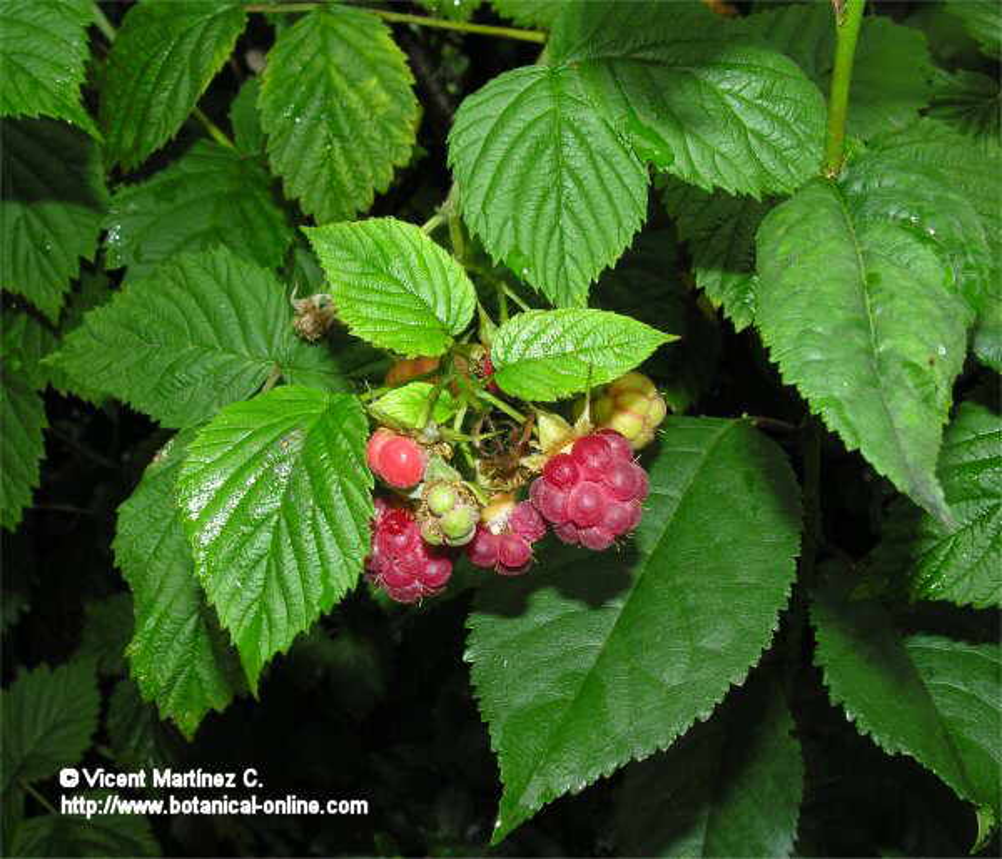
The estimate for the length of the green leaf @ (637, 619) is 3 inches.
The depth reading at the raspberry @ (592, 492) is 8 inches.
